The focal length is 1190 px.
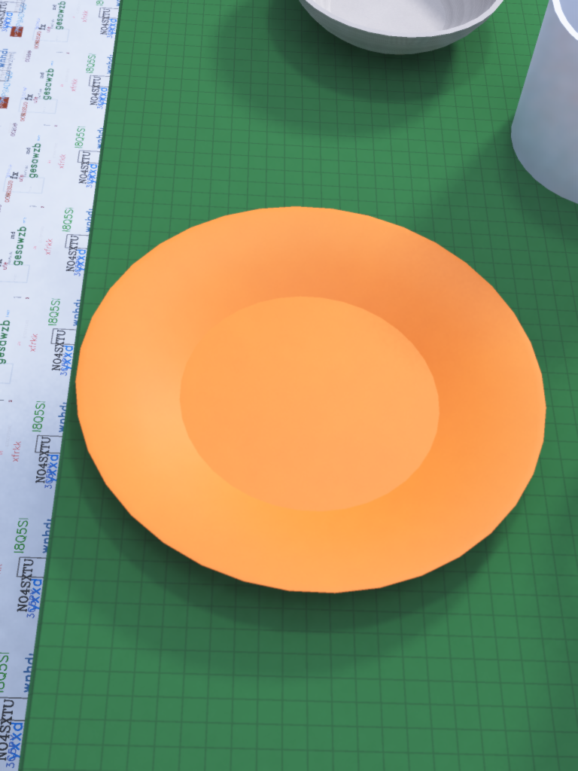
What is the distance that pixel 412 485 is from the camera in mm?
462

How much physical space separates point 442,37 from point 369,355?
7.18 inches

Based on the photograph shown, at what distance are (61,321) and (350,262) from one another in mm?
1071

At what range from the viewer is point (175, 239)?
20.09 inches

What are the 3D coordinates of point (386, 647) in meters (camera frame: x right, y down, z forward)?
(0.035, 0.094, 0.428)

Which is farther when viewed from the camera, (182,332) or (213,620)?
(182,332)

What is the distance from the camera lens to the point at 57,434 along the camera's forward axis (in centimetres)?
144.0

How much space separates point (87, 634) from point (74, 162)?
4.489 ft

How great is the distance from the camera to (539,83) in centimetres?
54.4

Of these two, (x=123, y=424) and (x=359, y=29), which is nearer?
(x=123, y=424)

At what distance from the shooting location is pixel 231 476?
460 mm

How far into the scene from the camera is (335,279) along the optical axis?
517mm

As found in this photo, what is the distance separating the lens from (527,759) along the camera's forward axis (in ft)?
1.339

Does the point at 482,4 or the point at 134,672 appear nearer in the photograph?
the point at 134,672

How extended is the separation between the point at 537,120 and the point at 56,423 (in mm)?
994

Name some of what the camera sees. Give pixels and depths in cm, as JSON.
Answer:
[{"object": "plate", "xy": [310, 399], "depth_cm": 48.4}]

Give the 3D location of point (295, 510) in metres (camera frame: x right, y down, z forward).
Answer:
(0.002, 0.048, 0.453)

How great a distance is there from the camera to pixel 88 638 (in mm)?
422
